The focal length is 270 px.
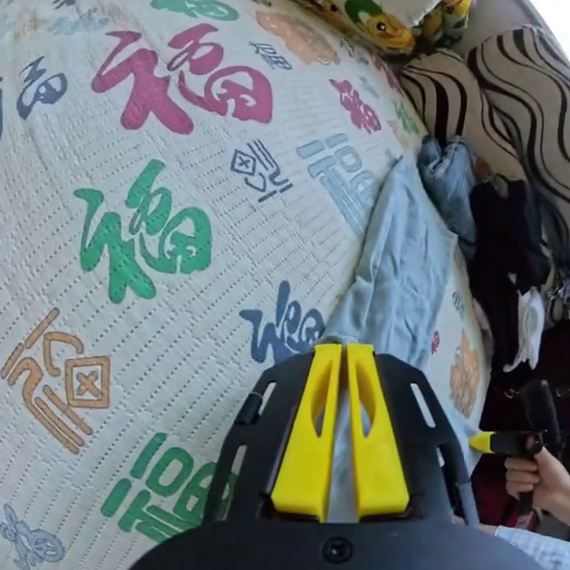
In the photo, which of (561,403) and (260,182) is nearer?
(260,182)

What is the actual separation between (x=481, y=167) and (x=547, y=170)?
23.4cm

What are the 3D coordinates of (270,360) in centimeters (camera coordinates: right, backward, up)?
(-1.6, -25.3, -7.1)

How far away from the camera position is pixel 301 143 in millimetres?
359

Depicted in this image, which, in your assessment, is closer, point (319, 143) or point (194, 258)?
point (194, 258)

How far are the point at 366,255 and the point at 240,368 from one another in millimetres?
227

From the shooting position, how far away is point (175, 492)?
0.18 metres

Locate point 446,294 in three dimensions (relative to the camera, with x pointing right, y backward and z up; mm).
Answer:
(338, -505, -9)

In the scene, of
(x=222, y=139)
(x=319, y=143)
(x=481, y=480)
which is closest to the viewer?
(x=222, y=139)

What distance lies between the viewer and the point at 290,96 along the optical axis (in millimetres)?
375

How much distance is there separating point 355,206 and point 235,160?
18.7 cm

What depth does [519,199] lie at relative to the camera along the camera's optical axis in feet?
1.66

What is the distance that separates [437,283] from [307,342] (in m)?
0.36

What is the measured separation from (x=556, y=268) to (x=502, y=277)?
47.3cm

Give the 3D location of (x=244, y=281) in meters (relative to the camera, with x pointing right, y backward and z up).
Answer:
(-0.039, -0.262, 0.004)

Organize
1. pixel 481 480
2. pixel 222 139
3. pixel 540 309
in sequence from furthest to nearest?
1. pixel 481 480
2. pixel 540 309
3. pixel 222 139

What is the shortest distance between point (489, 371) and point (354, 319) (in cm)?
62.2

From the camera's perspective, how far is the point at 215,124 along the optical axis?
0.29 m

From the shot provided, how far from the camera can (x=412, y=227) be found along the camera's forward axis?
466 millimetres

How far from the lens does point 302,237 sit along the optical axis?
0.32 meters

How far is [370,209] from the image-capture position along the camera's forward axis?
16.15 inches

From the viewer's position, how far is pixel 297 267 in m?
0.30

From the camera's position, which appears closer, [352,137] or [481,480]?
[352,137]
